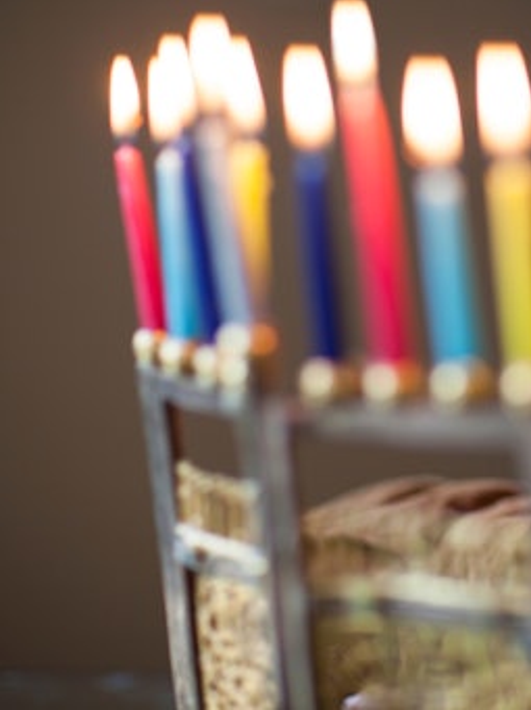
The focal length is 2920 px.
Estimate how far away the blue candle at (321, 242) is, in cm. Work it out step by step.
Edges: (308, 150), (326, 358)
True span ≈ 4.6 cm
Span in the image = √((326 − 308)² + (358 − 150)²) = 209 px
Distance = focal length × true span / span in the image = 2920 × 4.6 / 209 = 64.3 cm
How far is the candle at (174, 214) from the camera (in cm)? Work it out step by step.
Edges: (166, 54), (183, 339)
True span ≈ 6.8 cm
Span in the image = √((183 − 166)² + (339 − 54)²) = 286 px
Distance = focal length × true span / span in the image = 2920 × 6.8 / 286 = 69.4 cm
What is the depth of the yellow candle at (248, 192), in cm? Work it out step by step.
Edges: (239, 34), (263, 316)
True span ≈ 6.4 cm
Span in the image = √((263 − 239)² + (316 − 34)²) = 283 px
Distance = focal length × true span / span in the image = 2920 × 6.4 / 283 = 66.0 cm
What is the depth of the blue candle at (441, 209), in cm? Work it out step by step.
Edges: (426, 55), (462, 403)
True span ≈ 7.5 cm
Span in the image = √((462 − 426)² + (403 − 55)²) = 350 px
Distance = focal length × true span / span in the image = 2920 × 7.5 / 350 = 62.6 cm
